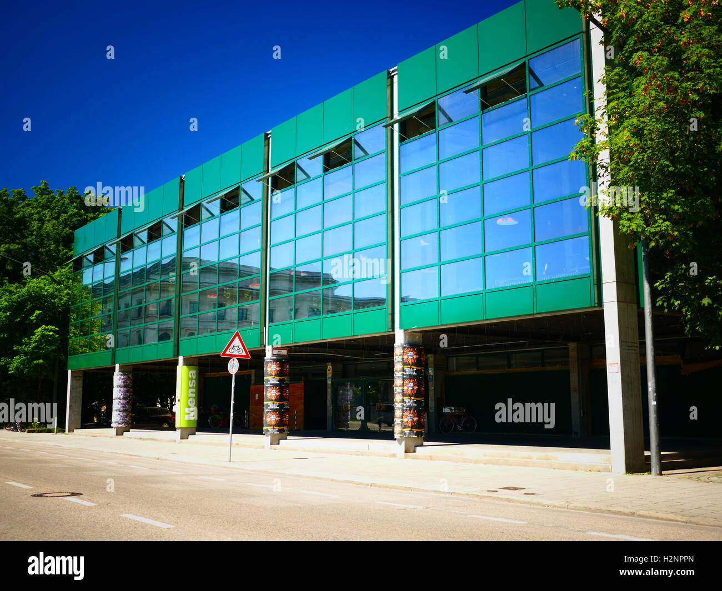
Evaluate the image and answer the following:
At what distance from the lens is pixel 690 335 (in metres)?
14.7

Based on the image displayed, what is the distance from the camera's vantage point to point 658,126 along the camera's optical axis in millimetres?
12289

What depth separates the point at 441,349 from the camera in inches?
1218

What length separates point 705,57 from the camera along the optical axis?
39.2 ft

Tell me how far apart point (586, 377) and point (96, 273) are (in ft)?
96.8

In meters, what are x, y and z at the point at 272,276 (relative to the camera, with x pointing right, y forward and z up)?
(-3.57, 27.27, 0.78)

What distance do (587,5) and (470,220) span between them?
22.6 ft

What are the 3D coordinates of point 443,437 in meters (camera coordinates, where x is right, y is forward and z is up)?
(3.42, 28.05, -5.87)

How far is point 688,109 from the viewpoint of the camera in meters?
12.3

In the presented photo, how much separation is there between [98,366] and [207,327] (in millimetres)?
13110

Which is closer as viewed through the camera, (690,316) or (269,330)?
(690,316)

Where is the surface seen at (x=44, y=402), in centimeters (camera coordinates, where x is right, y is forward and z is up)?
(-2268, 4856, -769)

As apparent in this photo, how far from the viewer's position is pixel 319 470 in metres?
16.7

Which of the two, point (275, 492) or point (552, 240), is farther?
point (552, 240)

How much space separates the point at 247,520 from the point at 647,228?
356 inches

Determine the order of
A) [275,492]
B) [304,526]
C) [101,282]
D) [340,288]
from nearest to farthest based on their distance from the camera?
1. [304,526]
2. [275,492]
3. [340,288]
4. [101,282]

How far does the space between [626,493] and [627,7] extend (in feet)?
30.0

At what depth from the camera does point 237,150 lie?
2967 cm

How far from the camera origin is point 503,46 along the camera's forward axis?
19406mm

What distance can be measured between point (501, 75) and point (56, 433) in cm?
3529

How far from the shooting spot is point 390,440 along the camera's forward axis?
27172 millimetres

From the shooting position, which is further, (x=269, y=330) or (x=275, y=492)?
(x=269, y=330)

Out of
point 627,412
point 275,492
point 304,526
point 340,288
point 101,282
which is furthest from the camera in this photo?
point 101,282
